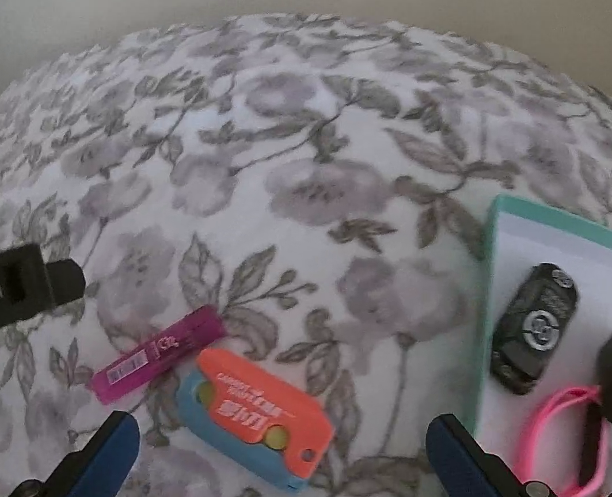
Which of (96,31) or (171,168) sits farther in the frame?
(96,31)

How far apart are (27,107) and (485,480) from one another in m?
0.653

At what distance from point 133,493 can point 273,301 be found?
4.99 inches

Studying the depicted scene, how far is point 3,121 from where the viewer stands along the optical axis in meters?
0.404

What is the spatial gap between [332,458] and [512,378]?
3.52 inches

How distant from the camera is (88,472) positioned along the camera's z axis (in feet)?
0.198

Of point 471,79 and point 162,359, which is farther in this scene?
point 471,79

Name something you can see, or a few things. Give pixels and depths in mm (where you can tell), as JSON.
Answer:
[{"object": "black key fob", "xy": [533, 335], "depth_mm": 127}, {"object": "mint-rimmed tray", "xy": [484, 367], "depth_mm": 124}, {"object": "white fleece blanket", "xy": [303, 182], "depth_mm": 221}, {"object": "orange-and-blue box cutter", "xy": [257, 418], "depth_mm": 131}, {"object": "pink band", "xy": [556, 442]}, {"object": "magenta lead case", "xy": [159, 355], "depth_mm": 160}]

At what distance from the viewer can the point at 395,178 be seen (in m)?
0.215

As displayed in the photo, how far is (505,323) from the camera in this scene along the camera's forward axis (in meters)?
0.143

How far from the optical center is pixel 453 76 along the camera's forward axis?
277mm

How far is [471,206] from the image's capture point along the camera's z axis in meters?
0.200

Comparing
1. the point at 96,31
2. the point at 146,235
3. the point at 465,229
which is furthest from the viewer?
the point at 96,31

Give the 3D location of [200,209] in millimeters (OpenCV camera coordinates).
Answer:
(-66, -26, 219)

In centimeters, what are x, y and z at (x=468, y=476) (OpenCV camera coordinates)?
(4.4, 5.6, 7.1)

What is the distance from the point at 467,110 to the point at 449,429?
0.738 ft

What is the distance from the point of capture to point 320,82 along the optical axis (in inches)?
10.16

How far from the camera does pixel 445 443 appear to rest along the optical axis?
0.284 feet
